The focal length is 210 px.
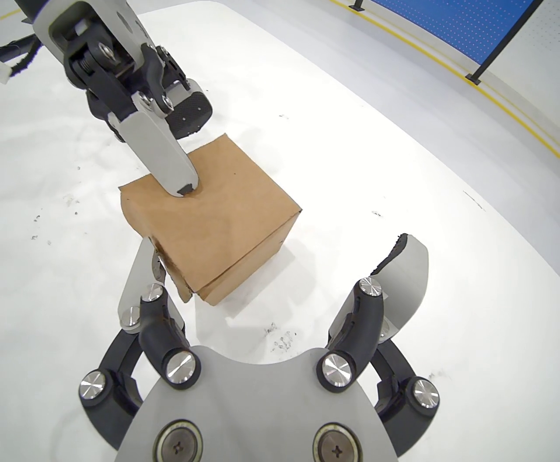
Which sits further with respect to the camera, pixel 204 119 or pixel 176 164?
pixel 204 119

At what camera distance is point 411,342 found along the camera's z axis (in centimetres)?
18.3

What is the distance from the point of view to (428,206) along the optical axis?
0.246 meters

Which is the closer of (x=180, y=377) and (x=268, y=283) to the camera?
(x=180, y=377)

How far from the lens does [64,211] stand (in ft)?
0.664

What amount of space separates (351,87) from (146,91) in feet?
5.898

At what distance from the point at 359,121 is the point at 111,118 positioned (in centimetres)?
30.1

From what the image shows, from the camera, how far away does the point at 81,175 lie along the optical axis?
8.66 inches

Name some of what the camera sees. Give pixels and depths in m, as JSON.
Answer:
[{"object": "carton", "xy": [209, 219], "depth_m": 0.125}]

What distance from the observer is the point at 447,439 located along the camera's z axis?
0.153m

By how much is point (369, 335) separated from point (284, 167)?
21.2cm

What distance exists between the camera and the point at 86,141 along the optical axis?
0.238m

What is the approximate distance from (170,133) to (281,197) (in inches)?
2.90

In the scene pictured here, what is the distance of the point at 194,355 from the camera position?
0.201 ft

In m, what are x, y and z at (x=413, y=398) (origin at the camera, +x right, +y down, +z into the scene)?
(0.047, 0.054, 0.062)

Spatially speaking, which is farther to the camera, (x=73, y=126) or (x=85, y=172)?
(x=73, y=126)

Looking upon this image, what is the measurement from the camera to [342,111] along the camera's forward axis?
30.0 centimetres

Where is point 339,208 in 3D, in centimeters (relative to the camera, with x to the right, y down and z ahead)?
(8.0, -2.1, 23.2)
